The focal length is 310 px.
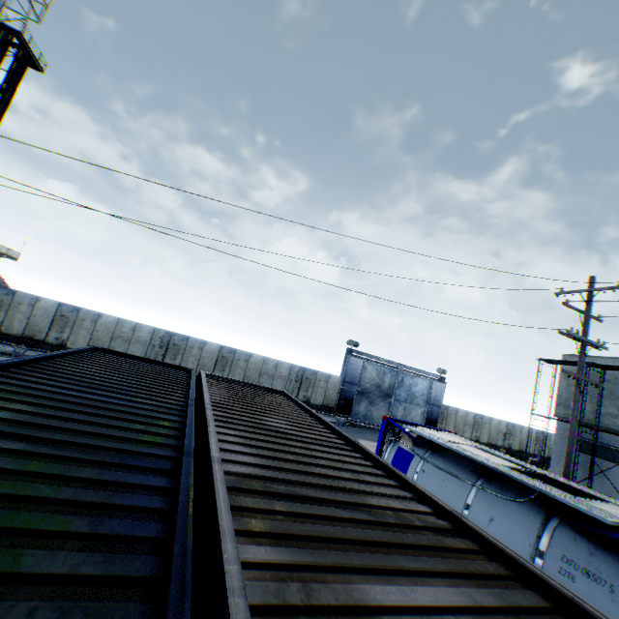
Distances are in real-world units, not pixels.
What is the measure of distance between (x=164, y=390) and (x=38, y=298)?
856 inches

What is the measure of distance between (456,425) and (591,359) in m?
13.6

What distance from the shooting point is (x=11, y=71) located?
30.3 metres

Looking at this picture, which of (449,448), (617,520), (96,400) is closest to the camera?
(96,400)

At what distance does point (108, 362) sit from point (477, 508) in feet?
27.9

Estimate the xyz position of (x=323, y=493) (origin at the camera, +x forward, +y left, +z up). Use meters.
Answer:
(2.97, -0.13, -1.77)

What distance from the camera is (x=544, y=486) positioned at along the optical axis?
587 centimetres

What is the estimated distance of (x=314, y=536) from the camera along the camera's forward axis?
7.26ft

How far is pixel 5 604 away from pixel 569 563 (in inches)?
280

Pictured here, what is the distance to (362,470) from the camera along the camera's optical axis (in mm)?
4031

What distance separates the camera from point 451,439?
29.5 ft

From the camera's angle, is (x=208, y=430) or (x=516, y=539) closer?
(x=208, y=430)

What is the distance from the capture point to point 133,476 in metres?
2.34

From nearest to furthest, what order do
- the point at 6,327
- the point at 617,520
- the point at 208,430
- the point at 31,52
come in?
the point at 208,430 → the point at 617,520 → the point at 6,327 → the point at 31,52

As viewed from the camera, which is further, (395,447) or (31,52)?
(31,52)

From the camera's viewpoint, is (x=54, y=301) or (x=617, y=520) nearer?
(x=617, y=520)

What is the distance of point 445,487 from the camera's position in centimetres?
735

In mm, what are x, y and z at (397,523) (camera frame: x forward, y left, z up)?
(2787, -797, -1929)

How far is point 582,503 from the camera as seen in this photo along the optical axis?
537 cm

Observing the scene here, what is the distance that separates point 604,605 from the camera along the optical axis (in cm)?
440

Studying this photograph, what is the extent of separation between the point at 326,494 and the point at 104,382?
4.03 meters

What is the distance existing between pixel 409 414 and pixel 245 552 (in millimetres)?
31200

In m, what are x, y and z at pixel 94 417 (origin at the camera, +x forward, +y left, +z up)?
(3.30, 2.30, -1.15)
